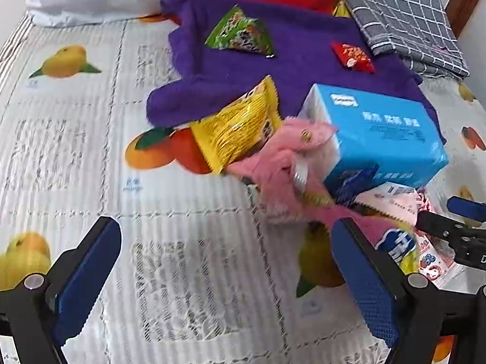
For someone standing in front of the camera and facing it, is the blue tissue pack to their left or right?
Left

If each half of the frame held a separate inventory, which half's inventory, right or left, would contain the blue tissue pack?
Right

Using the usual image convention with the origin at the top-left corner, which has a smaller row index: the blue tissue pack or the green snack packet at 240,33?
The green snack packet

